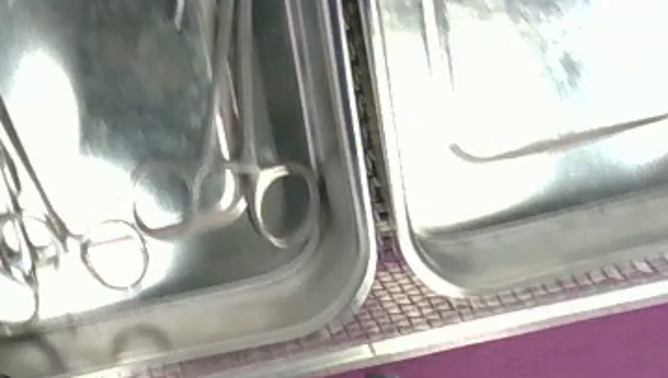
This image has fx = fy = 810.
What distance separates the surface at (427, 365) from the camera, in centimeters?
32.4 cm
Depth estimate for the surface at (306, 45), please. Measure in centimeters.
28.0 cm
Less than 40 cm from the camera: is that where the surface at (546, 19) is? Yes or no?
yes
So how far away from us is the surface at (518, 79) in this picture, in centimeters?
30.1 cm
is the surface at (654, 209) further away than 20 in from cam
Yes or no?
no
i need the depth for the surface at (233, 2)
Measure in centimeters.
27.4 cm
